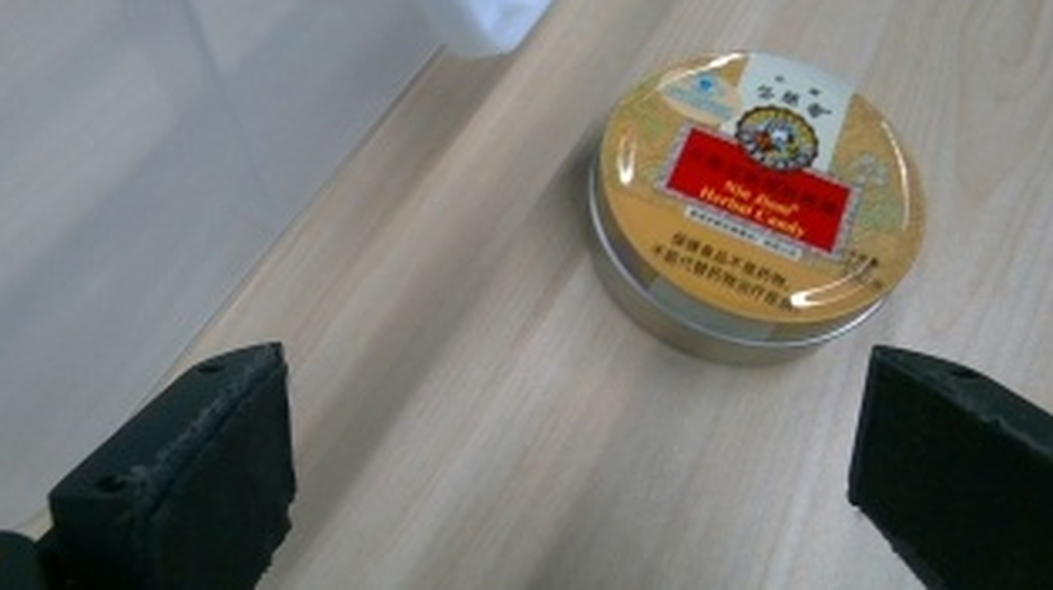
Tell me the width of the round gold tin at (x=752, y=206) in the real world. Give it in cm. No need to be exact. 7
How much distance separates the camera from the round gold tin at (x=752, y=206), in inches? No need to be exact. 6
